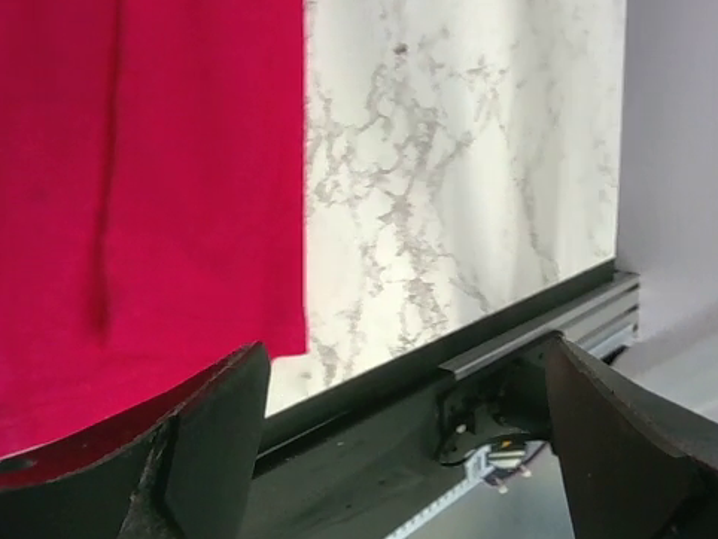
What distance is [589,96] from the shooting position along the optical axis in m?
0.594

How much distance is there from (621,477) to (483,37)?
442mm

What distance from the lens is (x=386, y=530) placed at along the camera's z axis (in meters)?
0.473

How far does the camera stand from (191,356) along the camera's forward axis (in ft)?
1.108

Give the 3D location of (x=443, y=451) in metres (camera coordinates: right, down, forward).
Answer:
(0.074, 0.160, 0.502)

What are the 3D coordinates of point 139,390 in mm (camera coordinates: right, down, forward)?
(-117, 65, 321)

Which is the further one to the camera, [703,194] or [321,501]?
[703,194]

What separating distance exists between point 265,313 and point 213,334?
0.118 ft

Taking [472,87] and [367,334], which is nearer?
[367,334]

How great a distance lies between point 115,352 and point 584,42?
51.8 cm

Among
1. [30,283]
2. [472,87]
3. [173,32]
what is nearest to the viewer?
[30,283]

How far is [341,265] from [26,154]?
0.647ft

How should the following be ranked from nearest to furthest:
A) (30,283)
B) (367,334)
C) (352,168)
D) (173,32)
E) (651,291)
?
(30,283) → (173,32) → (352,168) → (367,334) → (651,291)

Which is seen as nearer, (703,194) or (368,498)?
(368,498)

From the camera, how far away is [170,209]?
0.318m

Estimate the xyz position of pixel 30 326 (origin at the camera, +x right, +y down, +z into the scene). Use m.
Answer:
(-0.152, 0.027, 0.283)

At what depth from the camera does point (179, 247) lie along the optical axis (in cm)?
32.4

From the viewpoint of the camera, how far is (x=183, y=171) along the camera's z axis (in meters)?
0.320

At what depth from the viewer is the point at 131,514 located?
0.079m

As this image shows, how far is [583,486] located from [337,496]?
1.136 feet

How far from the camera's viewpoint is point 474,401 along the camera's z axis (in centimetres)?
51.3

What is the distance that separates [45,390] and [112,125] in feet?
0.433

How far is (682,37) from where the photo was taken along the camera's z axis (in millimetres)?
637
